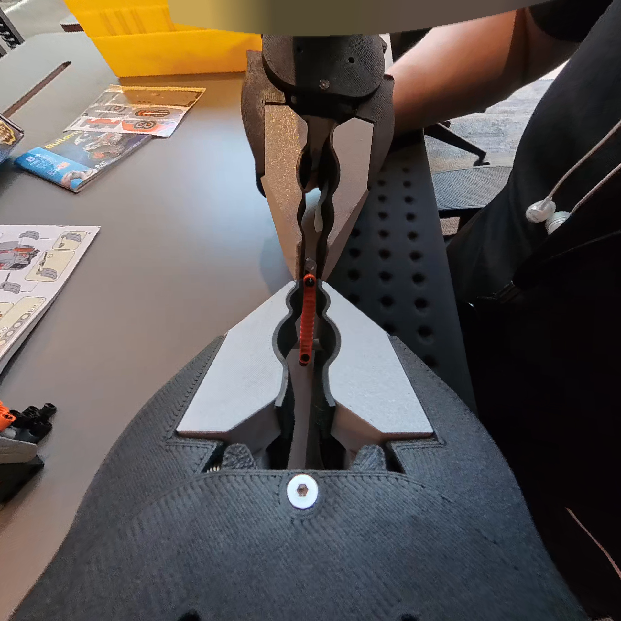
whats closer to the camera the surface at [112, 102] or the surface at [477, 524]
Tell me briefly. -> The surface at [477, 524], I think.
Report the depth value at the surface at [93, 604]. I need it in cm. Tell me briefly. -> Estimated at 3.8 cm.
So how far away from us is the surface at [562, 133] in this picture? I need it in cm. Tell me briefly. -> It's about 17.4 cm away.
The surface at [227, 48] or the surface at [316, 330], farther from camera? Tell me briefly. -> Farther: the surface at [227, 48]
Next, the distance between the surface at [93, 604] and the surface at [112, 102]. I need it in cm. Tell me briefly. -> That's roughly 57.3 cm.
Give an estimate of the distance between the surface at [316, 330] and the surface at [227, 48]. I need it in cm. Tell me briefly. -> About 47.2 cm.
